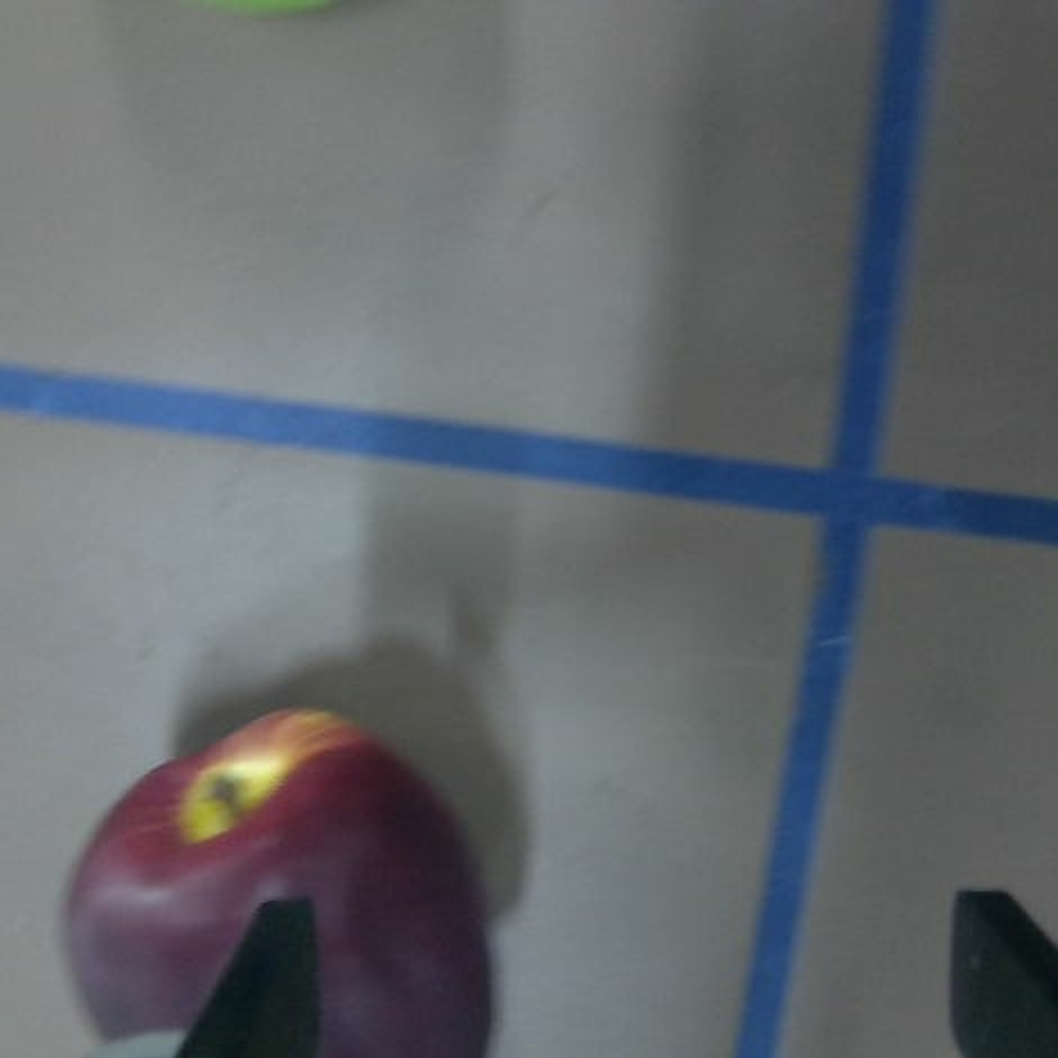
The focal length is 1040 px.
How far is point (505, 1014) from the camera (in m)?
0.25
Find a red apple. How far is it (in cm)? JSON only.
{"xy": [298, 809], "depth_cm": 18.5}
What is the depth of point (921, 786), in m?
0.23
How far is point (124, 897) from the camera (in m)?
0.19
